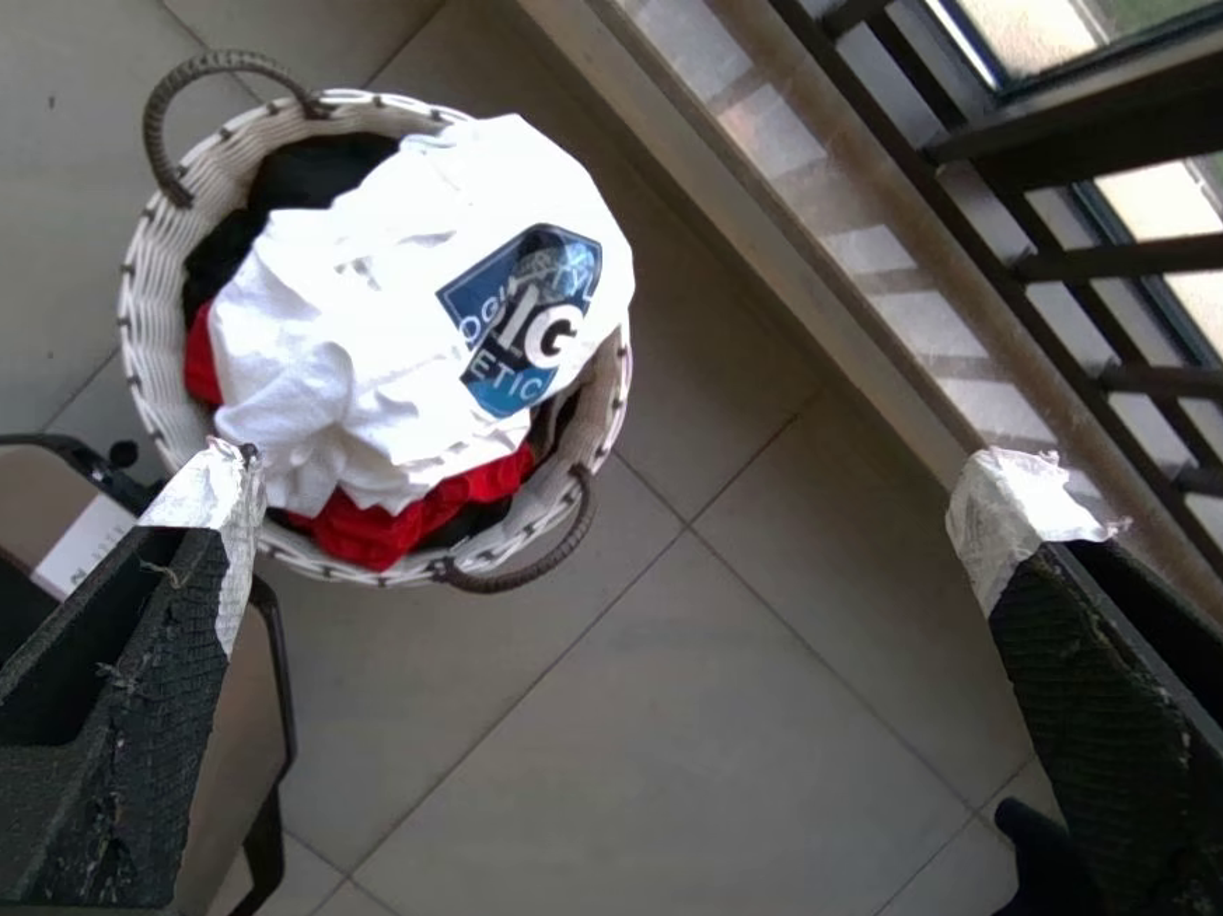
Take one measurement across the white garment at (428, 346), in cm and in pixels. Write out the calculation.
Actual span ≈ 21.6 cm
Edges: (344, 193), (490, 460)
Span in the image = √((490 − 344)² + (460 − 193)²) = 304 px
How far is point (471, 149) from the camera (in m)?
0.633
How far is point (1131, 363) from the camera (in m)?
0.782
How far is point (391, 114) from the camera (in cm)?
66.9
